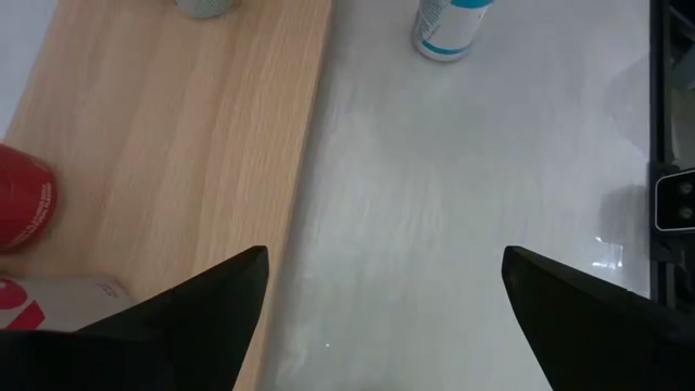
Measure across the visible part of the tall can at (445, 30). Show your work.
Actual span ≈ 5.1 cm
Edges: (413, 30), (476, 30)
Span in pixels = 476 − 413 = 63 px
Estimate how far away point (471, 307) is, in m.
0.261
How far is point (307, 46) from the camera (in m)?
0.251
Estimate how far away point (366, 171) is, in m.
0.280
